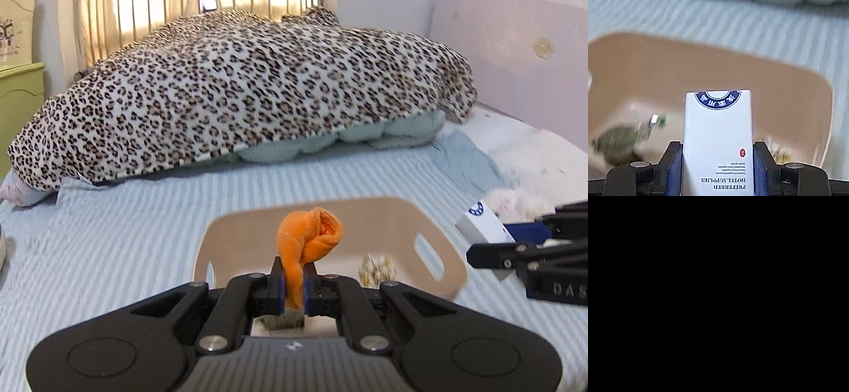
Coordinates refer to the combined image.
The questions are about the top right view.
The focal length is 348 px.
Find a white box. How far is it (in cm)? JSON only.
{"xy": [719, 150], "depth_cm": 12.7}
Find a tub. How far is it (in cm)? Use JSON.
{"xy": [674, 55], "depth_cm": 42.5}
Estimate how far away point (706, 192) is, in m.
0.119
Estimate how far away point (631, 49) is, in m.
0.442
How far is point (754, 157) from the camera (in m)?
0.123
